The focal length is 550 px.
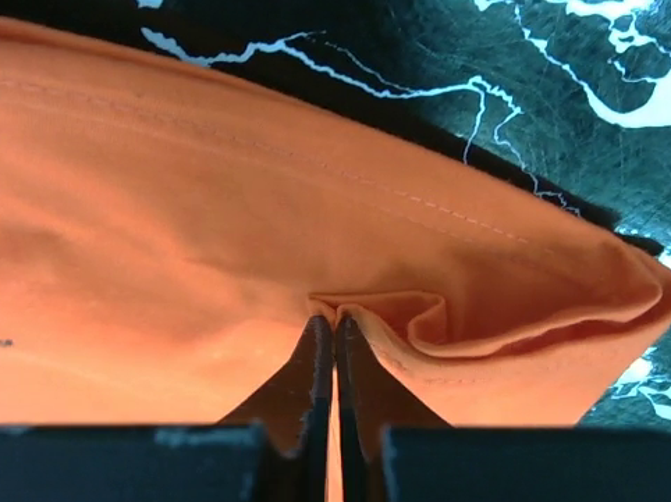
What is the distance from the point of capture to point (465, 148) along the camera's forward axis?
0.12m

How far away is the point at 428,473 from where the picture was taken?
0.03 metres

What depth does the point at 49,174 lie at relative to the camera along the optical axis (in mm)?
119

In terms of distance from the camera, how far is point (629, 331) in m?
0.14

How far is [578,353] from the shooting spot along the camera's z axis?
14.5cm

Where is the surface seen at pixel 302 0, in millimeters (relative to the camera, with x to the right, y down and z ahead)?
(-6, -44, 97)

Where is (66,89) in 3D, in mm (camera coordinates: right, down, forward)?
(-51, -31, 104)

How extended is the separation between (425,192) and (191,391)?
9.9 cm

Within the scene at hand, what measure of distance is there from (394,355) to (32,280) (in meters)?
0.10

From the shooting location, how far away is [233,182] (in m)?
0.12

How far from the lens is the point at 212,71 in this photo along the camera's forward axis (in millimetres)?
105

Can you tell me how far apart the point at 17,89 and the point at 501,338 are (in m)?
0.12

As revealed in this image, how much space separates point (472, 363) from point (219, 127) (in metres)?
0.09

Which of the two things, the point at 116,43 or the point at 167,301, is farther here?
the point at 167,301

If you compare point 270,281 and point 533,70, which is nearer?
point 533,70

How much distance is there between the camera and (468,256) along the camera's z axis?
0.441 feet

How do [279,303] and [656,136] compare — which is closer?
[656,136]

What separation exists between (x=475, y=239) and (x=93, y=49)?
9.0 centimetres

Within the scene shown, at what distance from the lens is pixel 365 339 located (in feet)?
0.42

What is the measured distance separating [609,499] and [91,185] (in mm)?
118

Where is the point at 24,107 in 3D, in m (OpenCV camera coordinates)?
(-0.061, -0.028, 0.106)
